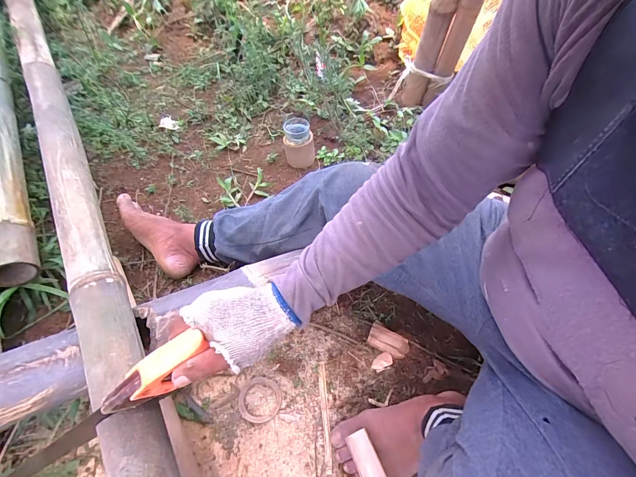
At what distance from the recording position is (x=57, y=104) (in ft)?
2.20

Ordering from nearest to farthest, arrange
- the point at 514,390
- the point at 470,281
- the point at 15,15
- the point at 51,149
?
the point at 514,390 < the point at 470,281 < the point at 51,149 < the point at 15,15

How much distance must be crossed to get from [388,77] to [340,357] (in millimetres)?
890

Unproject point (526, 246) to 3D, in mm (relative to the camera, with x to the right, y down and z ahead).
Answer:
(165, 7, 254)

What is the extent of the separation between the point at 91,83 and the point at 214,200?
65.7cm

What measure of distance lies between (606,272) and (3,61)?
1258 mm

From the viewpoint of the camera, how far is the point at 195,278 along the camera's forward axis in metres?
0.67

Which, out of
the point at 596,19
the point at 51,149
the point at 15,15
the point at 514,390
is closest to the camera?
the point at 596,19

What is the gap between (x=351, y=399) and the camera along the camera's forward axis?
0.54 meters

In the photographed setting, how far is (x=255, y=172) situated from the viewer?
0.87 meters

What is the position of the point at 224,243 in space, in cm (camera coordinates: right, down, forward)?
(-18.3, 0.9, 63.0)

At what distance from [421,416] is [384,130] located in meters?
0.70

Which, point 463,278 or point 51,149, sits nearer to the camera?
point 463,278

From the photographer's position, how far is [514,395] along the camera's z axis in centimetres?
28.3

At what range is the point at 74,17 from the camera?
4.061 ft

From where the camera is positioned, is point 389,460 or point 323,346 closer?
point 389,460

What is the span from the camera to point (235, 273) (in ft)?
1.79

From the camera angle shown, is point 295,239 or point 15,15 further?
point 15,15

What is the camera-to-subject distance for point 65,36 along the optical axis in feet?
4.16

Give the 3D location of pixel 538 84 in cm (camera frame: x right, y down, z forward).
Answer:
(14.7, -10.2, 21.4)

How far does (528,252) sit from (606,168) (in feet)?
0.31

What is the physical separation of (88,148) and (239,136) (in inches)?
15.88

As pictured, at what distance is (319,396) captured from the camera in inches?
21.48
